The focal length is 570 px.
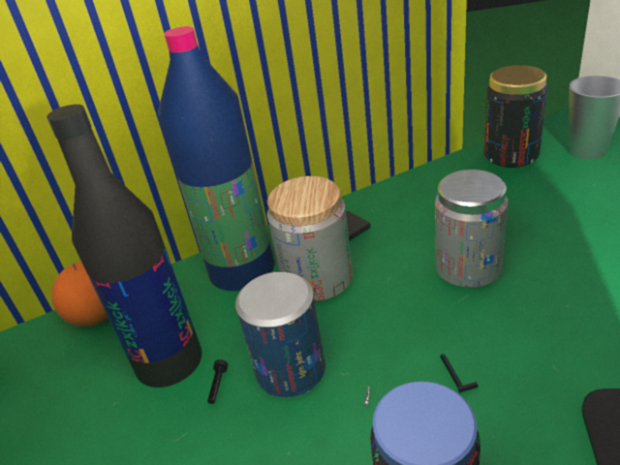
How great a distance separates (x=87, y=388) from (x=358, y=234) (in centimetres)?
38.3

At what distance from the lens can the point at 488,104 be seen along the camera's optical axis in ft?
2.728

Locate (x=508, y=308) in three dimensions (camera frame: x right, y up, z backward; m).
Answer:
(0.220, -0.084, -0.635)

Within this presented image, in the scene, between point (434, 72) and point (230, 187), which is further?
point (434, 72)

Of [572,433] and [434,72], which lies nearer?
[572,433]

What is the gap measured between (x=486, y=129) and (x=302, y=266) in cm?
39.5

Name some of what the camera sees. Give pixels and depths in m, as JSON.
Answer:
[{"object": "jar", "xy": [470, 228], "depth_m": 0.612}]

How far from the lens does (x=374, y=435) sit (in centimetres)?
38.5

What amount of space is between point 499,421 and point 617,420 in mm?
98

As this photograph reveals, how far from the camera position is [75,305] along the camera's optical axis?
65.7 cm

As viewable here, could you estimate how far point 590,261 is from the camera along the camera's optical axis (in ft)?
2.226

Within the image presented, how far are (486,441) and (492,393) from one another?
0.173ft

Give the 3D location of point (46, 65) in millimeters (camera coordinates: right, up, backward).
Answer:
(-415, 263, -900)

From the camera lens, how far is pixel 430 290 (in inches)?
26.57

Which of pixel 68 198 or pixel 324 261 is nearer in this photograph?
pixel 324 261

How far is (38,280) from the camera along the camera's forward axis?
1.071 meters

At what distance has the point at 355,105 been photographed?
119.9cm

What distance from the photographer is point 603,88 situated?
840mm
